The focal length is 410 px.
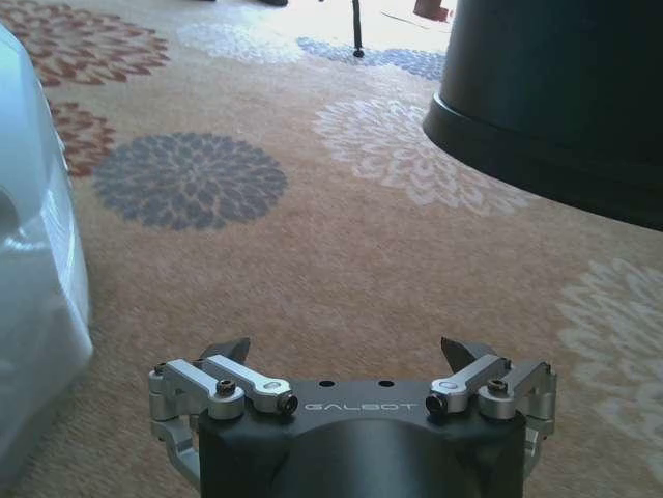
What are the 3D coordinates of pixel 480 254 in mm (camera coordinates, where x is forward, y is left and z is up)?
(507, -194, -4)

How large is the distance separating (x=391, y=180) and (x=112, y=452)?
19.37 inches

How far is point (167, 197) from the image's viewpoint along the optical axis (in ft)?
1.610

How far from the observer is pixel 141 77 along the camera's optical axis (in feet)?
2.531

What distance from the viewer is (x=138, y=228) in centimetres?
43.8

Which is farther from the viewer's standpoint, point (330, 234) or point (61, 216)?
point (330, 234)

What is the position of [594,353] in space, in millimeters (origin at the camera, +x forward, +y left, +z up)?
(409, -274, -104)

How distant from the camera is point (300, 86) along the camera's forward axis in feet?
2.867

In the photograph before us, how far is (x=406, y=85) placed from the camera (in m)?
1.005

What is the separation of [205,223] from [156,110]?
1.057 feet

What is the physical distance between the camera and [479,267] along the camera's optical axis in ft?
1.601

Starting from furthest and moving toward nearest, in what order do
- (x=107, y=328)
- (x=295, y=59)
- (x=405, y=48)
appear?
1. (x=405, y=48)
2. (x=295, y=59)
3. (x=107, y=328)

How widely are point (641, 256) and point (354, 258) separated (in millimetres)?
431

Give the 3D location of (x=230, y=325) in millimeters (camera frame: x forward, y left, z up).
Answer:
(361, 85, -66)

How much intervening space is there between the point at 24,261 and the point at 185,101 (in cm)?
60.0

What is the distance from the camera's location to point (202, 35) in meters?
1.057

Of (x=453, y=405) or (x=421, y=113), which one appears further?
(x=421, y=113)

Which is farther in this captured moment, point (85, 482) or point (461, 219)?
point (461, 219)

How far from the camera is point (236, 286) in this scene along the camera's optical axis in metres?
0.399

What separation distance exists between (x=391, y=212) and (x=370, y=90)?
0.499m

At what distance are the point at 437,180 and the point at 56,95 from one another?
631 millimetres

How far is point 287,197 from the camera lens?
0.534 meters

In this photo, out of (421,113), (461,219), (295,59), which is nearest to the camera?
(461,219)
